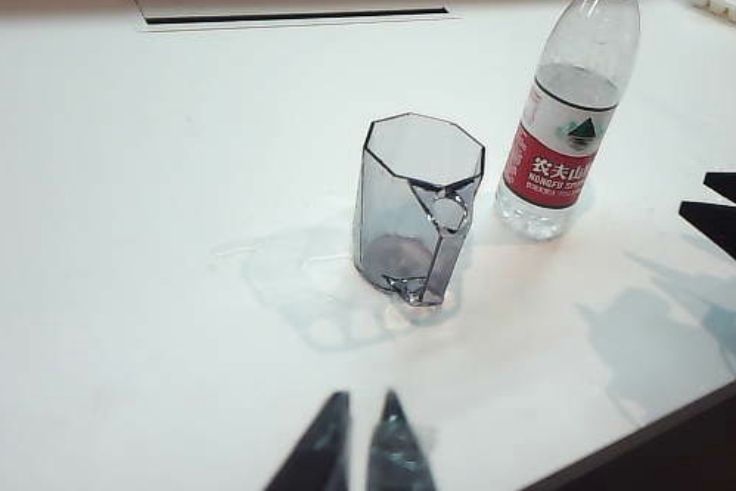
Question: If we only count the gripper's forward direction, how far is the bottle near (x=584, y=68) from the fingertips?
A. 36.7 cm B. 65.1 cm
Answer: A.

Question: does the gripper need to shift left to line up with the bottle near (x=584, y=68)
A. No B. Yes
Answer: A.

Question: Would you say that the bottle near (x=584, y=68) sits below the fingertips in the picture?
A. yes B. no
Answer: B.

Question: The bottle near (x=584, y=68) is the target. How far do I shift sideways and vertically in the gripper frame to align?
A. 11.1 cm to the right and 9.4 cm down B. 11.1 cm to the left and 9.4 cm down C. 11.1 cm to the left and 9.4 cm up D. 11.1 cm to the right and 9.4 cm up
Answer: A.

